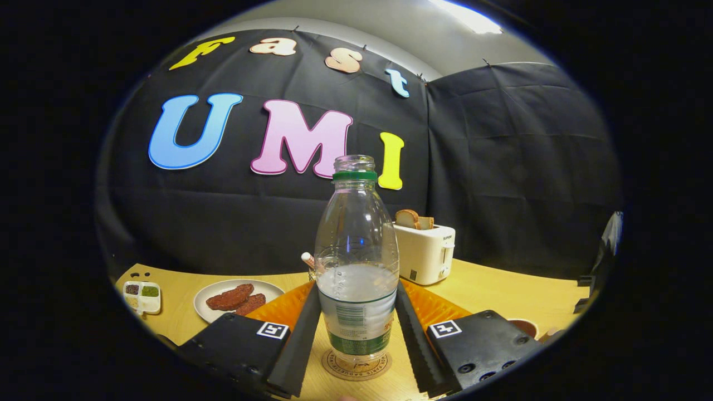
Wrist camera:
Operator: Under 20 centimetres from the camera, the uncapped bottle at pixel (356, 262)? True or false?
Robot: True.
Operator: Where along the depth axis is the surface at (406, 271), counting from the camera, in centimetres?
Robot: 43.9 centimetres.
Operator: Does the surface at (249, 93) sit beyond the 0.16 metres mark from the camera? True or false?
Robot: True.
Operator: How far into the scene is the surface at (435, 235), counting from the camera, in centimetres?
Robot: 39.0 centimetres.
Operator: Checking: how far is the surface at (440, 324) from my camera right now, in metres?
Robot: 0.066 metres.
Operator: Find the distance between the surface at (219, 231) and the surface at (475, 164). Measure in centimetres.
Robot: 117.0 centimetres.
